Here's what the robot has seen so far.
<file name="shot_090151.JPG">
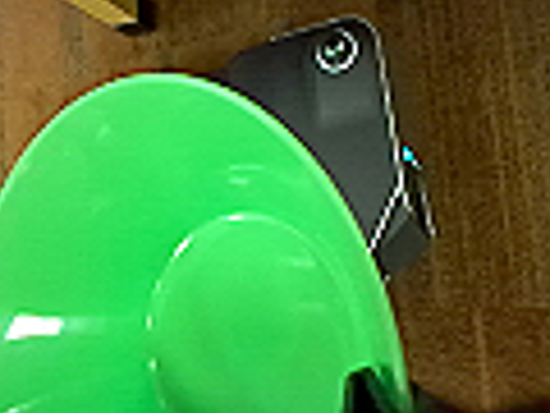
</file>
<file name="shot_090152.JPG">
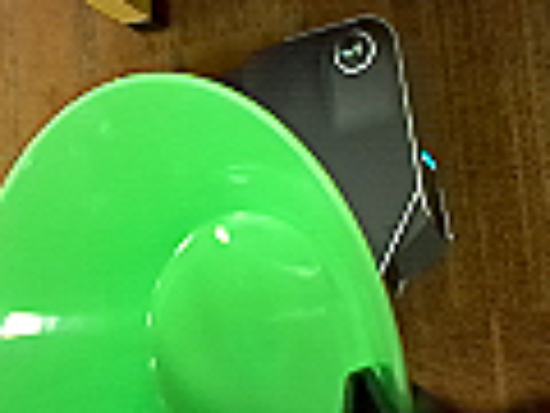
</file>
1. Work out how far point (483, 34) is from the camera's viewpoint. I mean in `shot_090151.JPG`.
71.2 centimetres
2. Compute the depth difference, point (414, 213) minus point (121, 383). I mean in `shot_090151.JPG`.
31.4 centimetres
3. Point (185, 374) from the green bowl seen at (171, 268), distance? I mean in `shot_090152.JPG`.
4.7 centimetres
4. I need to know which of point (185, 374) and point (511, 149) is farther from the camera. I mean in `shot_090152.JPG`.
point (511, 149)
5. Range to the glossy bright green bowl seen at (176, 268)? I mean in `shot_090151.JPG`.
19.6 centimetres
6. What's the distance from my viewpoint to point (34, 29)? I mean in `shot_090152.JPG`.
124.7 centimetres
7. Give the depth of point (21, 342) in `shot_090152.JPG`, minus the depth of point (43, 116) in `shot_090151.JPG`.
-102.4 centimetres
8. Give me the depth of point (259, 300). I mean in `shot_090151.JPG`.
17.2 centimetres
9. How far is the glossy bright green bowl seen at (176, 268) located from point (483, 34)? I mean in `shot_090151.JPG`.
74.6 centimetres
